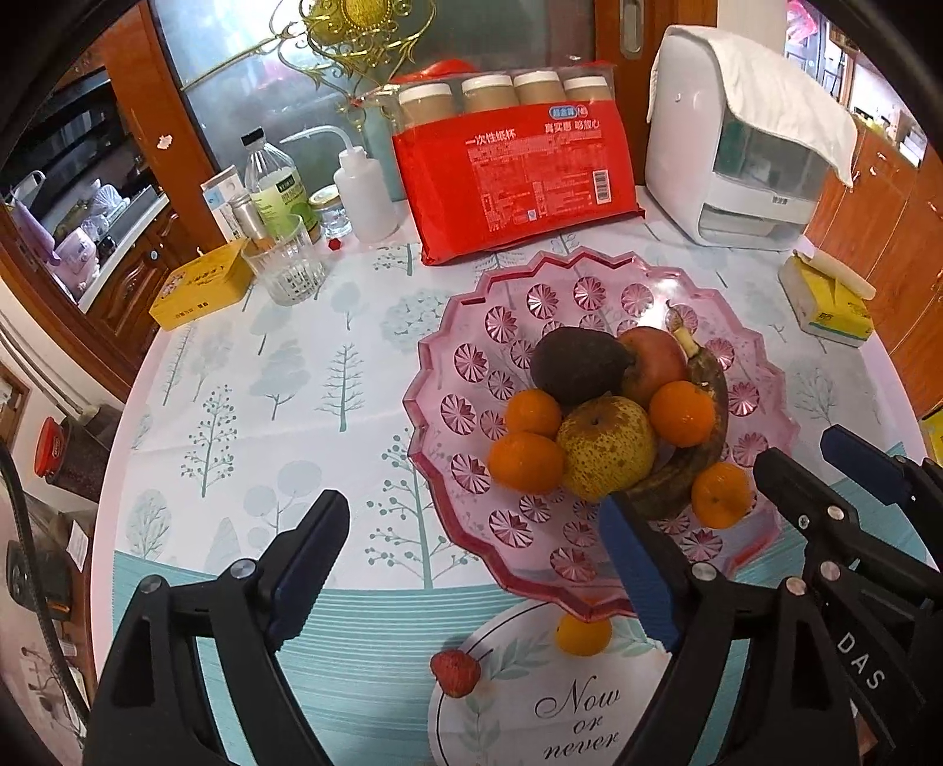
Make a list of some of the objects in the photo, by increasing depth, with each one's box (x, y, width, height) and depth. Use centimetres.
1. orange tangerine: [691, 463, 62, 66], 16.6 cm
2. red strawberry: [430, 649, 51, 49], 17.1 cm
3. brown banana: [623, 326, 105, 194], 19.2 cm
4. orange tangerine: [648, 381, 68, 66], 19.3 cm
5. pink glass fruit bowl: [404, 249, 395, 371], 19.4 cm
6. orange tangerine: [487, 432, 78, 62], 20.2 cm
7. red apple: [618, 326, 70, 82], 22.7 cm
8. dark avocado: [530, 326, 101, 81], 22.8 cm
9. orange tangerine: [505, 388, 57, 51], 23.6 cm
10. red paper cup package: [365, 65, 277, 200], 30.5 cm
11. clear drinking glass: [243, 215, 84, 91], 36.2 cm
12. yellow box: [150, 239, 103, 91], 38.1 cm
13. white plastic squeeze bottle: [334, 146, 65, 97], 40.6 cm

